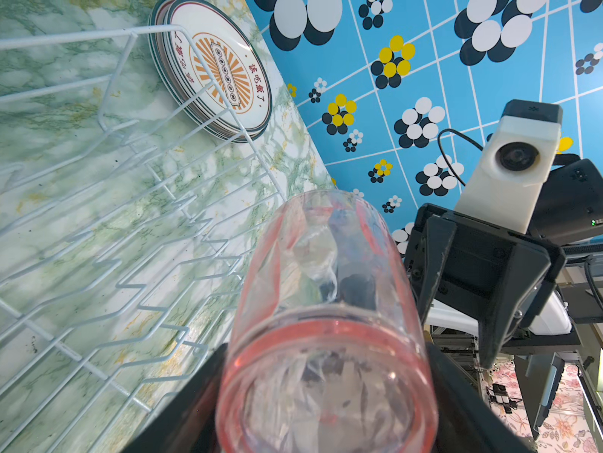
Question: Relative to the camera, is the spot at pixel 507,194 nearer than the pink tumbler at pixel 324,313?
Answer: no

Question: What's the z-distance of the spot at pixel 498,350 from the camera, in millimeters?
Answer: I'd say 140 mm.

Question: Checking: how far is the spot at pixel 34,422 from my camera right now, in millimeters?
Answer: I'd estimate 220 mm.

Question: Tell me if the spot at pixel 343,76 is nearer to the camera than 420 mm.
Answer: no

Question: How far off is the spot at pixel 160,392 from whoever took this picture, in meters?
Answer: 0.286 m, roughly.

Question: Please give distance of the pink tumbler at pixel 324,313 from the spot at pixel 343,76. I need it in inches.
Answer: Around 24.5 in, point to point.

